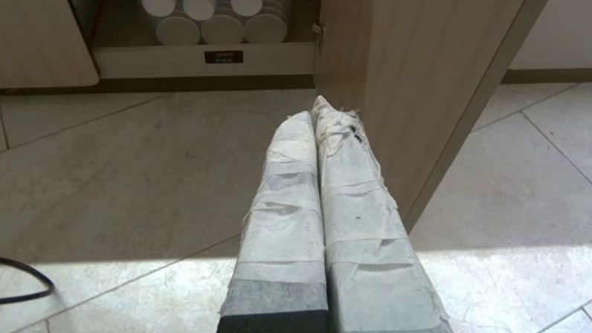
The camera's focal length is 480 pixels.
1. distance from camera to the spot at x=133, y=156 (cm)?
about 86.3 cm
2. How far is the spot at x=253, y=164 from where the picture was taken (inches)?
about 34.0 in
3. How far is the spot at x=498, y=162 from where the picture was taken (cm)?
about 89.8 cm
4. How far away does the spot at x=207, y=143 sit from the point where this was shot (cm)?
about 88.9 cm
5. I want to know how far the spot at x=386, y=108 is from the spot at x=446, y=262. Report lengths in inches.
about 14.2 in
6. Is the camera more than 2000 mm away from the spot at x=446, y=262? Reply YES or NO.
NO
